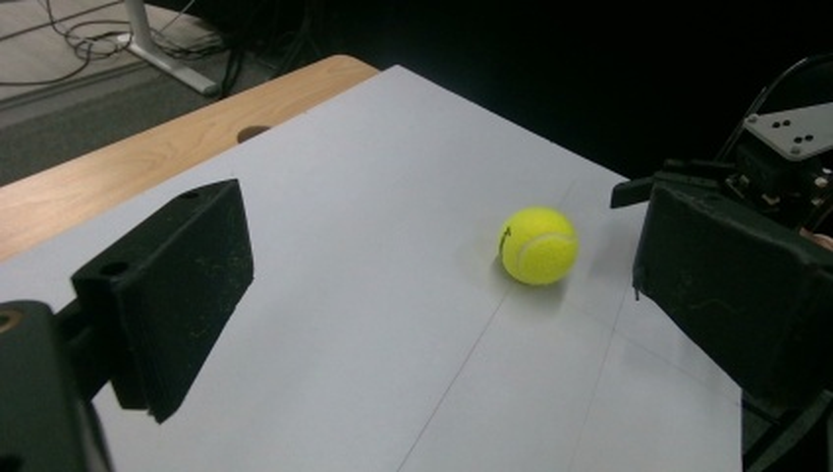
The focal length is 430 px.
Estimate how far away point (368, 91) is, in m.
0.57
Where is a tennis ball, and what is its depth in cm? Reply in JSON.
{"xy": [539, 238], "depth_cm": 34.1}
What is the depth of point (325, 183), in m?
0.42
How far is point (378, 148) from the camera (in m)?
0.48
